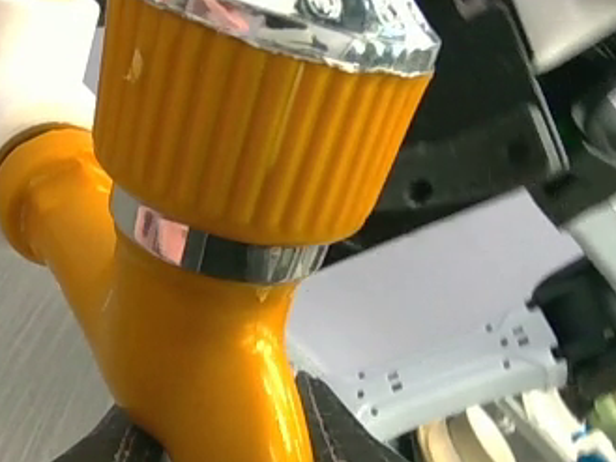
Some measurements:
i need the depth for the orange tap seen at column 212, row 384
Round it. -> The camera is 0.10 metres from the orange tap seen at column 212, row 384.
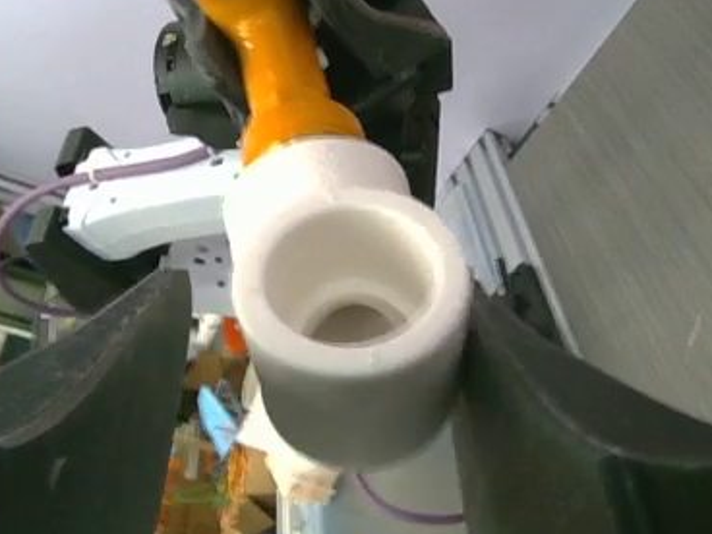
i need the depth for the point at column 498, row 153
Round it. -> The camera is 0.84 metres from the point at column 498, row 153.
